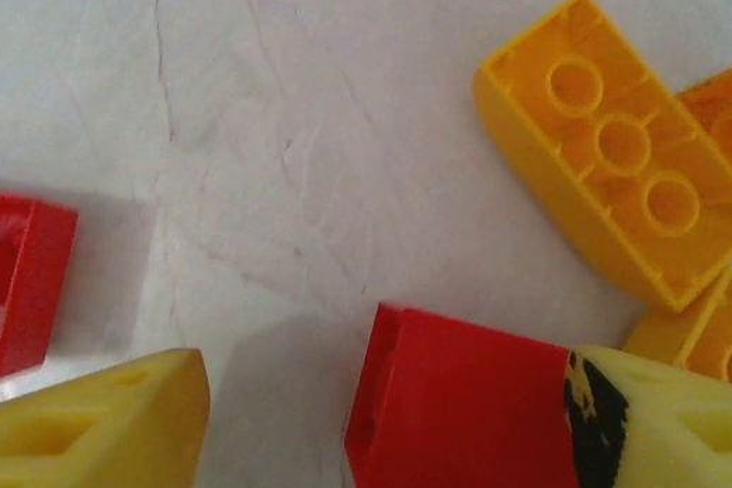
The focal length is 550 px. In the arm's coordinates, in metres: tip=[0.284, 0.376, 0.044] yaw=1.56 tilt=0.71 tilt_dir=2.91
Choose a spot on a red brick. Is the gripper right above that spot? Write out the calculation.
Red brick: pixel (461, 415)
Spot straight below the gripper: (385, 377)
Offset right in the image ≈ 0.012 m
Offset up in the image ≈ -0.006 m
Image right, in the arm's axes = (cos(yaw), sin(yaw)) = (cos(1.56), sin(1.56)) = (0.011, 1.000)
Image up, in the arm's axes = (-sin(yaw), cos(yaw)) = (-1.000, 0.011)
Move = offset right × image right + offset up × image up = 0.012 × (0.011, 1.000) + (-0.006) × (-1.000, 0.011) = (0.006, 0.012) m
Target = tip + move = (0.284, 0.376) + (0.006, 0.012) = (0.290, 0.388) m
Distance to move = √(0.006² + 0.012²) = 0.013 m
Lined up (within 0.02 m)? 0.013 < 0.02, so yes
